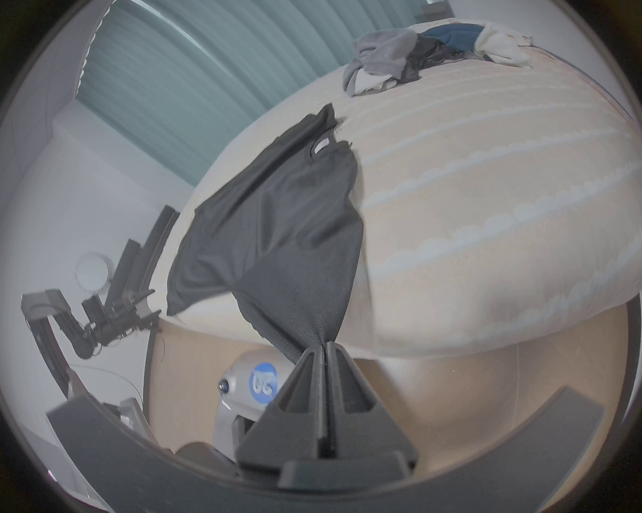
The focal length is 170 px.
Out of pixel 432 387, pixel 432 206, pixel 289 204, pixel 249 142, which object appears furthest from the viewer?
pixel 249 142

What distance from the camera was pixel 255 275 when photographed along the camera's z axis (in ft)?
0.664

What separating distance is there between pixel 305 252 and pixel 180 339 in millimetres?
1765

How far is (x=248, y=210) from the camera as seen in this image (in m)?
0.309

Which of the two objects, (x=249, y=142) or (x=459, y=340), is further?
(x=249, y=142)

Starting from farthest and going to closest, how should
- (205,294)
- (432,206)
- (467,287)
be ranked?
(205,294) > (432,206) > (467,287)

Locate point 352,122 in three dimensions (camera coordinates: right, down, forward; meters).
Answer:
(0.061, -0.252, 0.275)

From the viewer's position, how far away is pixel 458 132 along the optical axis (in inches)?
5.72

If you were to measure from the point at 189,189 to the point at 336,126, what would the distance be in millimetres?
2779

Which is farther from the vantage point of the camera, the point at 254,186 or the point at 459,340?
the point at 254,186

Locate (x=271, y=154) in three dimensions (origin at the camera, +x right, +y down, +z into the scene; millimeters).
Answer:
(-116, -240, 364)

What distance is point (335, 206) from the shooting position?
17.9 centimetres

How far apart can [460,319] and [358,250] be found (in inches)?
3.82

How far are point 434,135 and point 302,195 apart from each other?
0.625 ft

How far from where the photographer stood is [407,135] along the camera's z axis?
0.616ft

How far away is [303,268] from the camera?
0.164 meters

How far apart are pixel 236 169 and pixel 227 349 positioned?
2.938 feet

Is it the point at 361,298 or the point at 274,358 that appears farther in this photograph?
the point at 274,358

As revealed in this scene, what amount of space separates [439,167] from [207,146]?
236.3 centimetres

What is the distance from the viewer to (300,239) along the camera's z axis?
0.183m

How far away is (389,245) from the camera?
0.144 meters

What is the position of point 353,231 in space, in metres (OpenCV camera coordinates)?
(0.030, -0.023, 0.157)

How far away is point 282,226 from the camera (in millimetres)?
219
